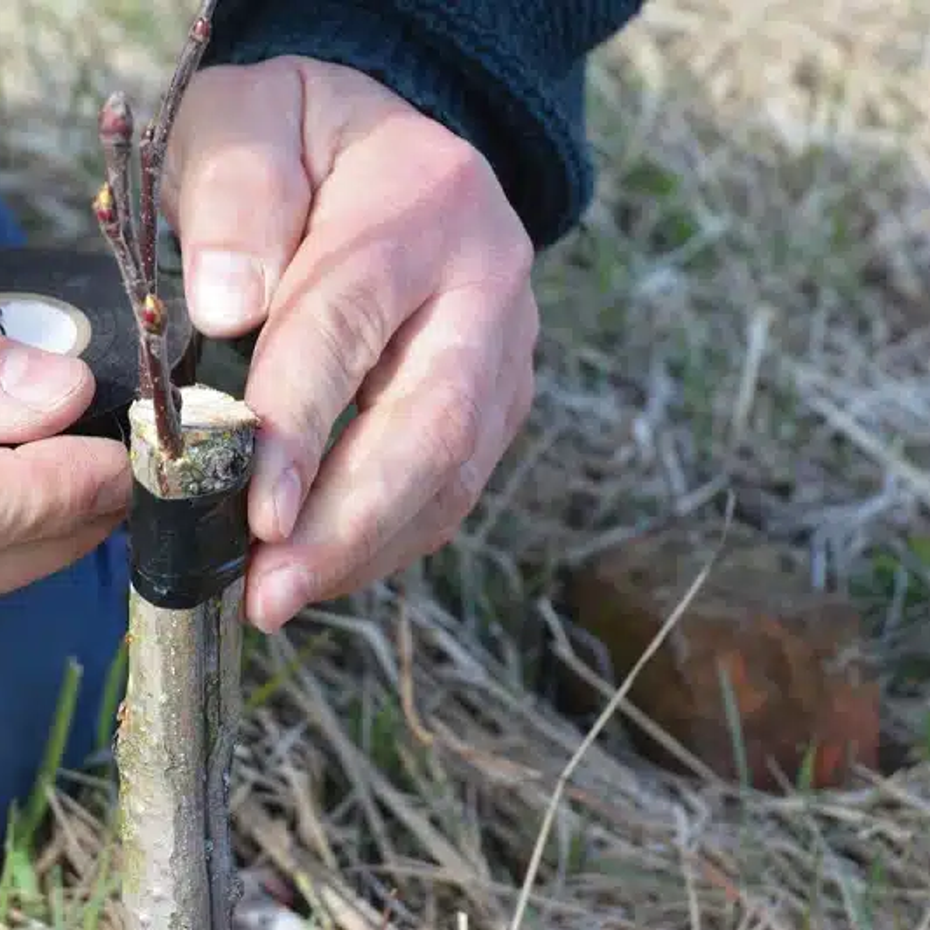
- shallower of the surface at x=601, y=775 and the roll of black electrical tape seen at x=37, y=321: The roll of black electrical tape seen at x=37, y=321
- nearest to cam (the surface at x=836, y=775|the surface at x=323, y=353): The surface at x=323, y=353
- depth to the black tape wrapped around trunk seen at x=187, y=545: 35 centimeters
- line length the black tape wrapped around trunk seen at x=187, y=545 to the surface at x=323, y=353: 5 centimeters
